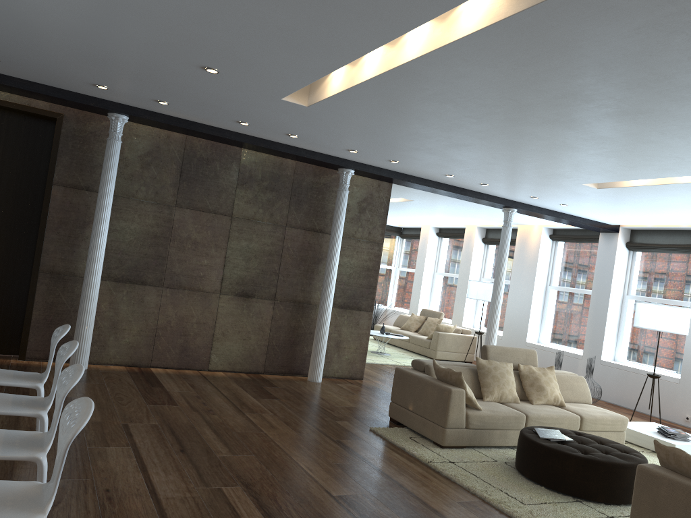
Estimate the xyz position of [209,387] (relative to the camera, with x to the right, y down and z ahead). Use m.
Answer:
(-1.54, 1.45, 6.76)

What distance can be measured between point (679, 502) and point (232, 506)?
269 cm

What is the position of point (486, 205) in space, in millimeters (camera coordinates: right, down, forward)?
(2228, -850, 9478)

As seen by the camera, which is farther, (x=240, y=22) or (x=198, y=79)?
(x=198, y=79)

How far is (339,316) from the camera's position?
847 centimetres

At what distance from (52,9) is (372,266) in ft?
18.0

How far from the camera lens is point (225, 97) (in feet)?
18.7

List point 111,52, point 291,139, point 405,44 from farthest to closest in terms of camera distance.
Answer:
point 291,139
point 111,52
point 405,44

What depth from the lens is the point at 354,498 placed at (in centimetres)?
409

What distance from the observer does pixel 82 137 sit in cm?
686

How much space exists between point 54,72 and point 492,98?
13.5 ft

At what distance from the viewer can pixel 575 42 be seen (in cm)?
336

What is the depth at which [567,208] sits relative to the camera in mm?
9250

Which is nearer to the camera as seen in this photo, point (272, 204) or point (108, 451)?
point (108, 451)

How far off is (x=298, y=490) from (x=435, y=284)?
38.3 feet

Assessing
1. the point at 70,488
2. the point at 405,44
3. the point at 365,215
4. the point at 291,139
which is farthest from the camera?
the point at 365,215

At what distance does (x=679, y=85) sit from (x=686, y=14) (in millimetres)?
1005

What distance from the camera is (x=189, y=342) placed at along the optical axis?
753 centimetres

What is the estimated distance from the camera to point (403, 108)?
5191 millimetres

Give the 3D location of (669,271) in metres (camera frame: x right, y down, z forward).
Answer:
(5.33, 0.21, 9.83)

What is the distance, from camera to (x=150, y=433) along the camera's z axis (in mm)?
4832

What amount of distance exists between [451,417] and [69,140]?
5154mm

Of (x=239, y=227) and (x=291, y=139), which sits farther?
(x=239, y=227)
